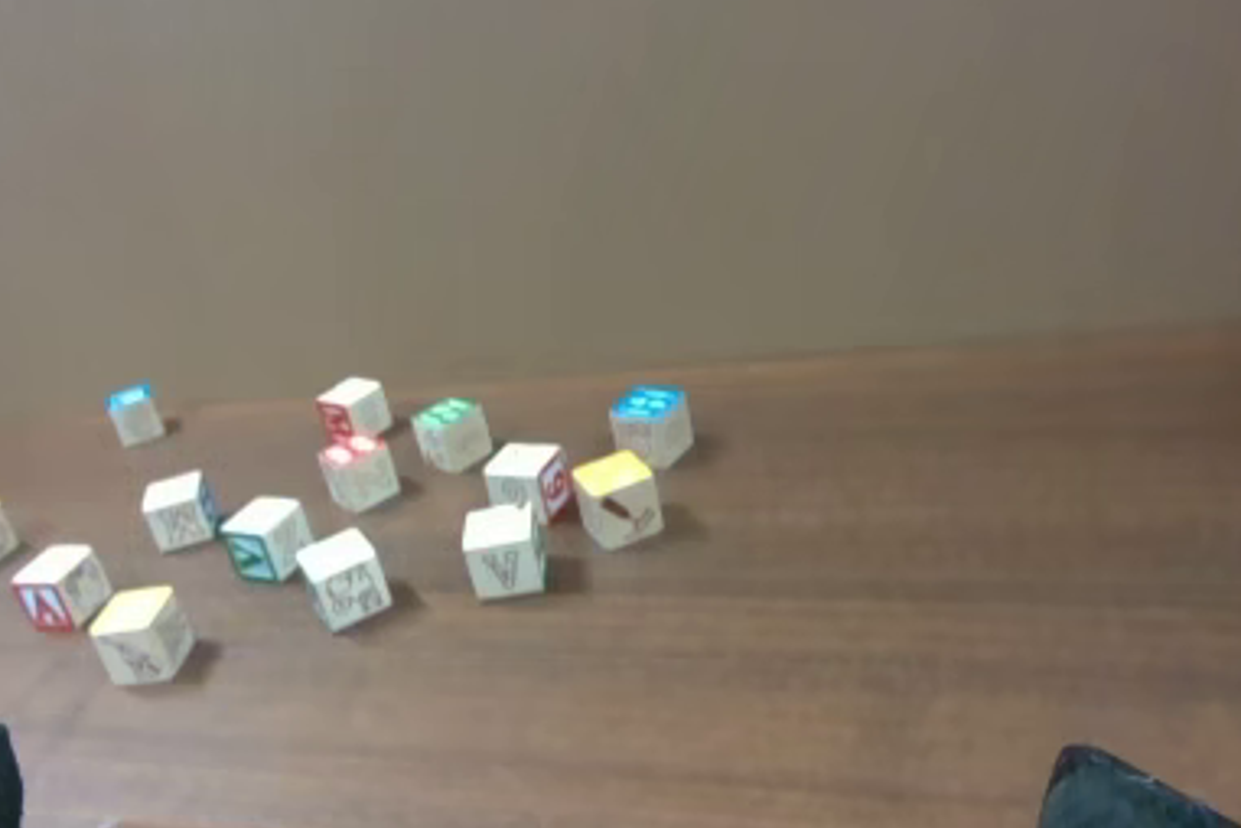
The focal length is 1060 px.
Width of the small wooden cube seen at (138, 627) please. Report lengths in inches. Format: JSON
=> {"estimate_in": 1.5}
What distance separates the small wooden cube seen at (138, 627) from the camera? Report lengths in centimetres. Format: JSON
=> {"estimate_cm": 45.0}
